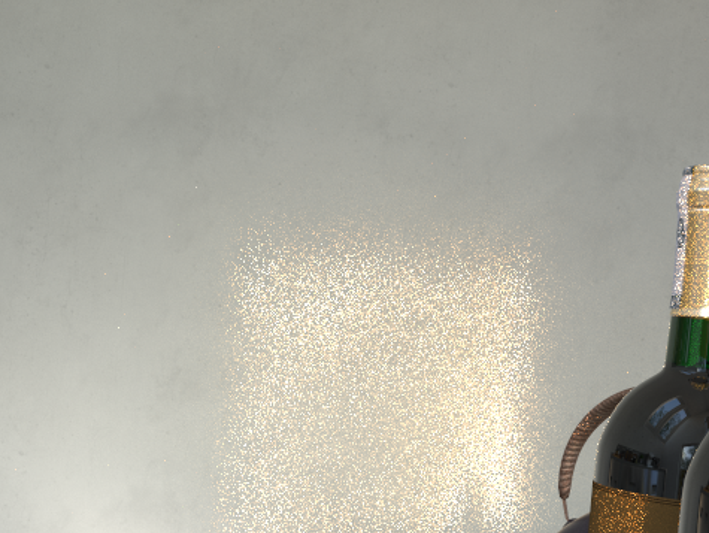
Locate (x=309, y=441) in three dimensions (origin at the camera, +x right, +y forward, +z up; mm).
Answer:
(-149, 4265, -564)

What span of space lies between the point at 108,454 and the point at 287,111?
1.27 meters

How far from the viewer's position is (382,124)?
4.30 metres

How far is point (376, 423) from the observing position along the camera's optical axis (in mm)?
4271

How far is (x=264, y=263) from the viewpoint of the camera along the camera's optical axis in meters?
4.28

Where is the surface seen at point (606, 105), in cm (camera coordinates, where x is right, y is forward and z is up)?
(75, 432, 49)

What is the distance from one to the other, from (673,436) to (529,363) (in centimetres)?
365

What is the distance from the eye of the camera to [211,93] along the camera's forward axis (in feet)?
14.1

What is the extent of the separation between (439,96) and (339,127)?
321 mm

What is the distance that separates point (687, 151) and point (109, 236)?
70.8 inches

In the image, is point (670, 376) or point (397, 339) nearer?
point (670, 376)

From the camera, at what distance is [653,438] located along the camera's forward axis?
0.67 meters

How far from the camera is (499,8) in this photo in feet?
14.2

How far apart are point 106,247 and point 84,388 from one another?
1.57ft

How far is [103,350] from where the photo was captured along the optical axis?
426 centimetres

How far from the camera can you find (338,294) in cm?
428

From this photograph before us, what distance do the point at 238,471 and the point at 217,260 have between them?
69cm

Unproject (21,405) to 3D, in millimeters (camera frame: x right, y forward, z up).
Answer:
(-1103, 4245, -461)

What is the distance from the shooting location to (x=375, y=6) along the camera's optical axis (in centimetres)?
431

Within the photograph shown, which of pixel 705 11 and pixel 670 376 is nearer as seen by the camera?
pixel 670 376

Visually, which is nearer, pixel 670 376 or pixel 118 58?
pixel 670 376
